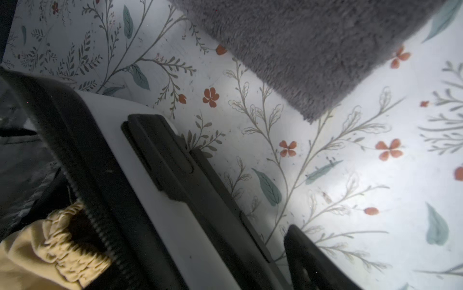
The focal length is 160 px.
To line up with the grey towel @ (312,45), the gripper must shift right.
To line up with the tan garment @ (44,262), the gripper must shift left.
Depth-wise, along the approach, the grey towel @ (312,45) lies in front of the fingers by 5cm.
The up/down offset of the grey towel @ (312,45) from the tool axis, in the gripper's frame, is 9cm up.
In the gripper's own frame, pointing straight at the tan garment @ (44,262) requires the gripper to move down.
